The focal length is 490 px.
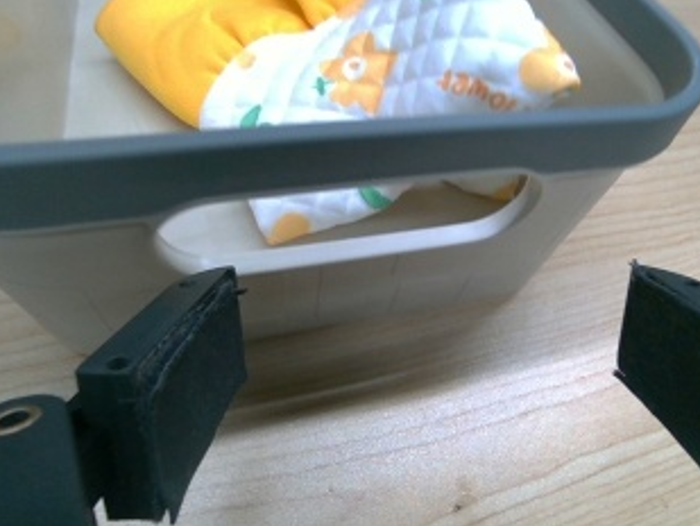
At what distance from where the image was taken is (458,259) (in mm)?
135

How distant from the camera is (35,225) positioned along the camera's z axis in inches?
3.53

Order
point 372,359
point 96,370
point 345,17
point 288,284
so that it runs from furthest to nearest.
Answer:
point 345,17, point 372,359, point 288,284, point 96,370

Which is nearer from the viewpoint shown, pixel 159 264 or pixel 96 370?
pixel 96 370

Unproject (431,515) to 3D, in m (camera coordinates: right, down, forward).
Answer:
(0.023, 0.070, 0.134)

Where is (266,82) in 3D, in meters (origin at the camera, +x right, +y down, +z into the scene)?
(-0.030, -0.065, 0.180)

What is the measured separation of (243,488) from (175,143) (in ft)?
0.314

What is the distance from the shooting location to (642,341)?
8.8cm

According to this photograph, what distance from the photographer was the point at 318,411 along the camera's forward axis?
148 mm

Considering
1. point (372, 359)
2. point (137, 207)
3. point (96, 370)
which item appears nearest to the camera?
point (96, 370)

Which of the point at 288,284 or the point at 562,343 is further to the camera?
the point at 562,343

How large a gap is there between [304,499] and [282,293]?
5.7 cm

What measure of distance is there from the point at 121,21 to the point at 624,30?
18.7cm

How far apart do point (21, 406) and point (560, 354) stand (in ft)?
0.510

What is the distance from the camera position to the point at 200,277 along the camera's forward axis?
0.301ft

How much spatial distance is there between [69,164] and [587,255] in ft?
0.601

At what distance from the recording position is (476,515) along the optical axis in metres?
0.135

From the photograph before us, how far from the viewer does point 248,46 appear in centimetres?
18.7

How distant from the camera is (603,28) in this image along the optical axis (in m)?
0.148

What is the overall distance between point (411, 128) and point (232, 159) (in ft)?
0.105

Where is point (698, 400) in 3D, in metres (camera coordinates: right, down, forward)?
(0.055, 0.022, 0.074)

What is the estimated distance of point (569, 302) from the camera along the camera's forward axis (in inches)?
7.11

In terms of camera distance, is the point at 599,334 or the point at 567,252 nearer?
the point at 599,334
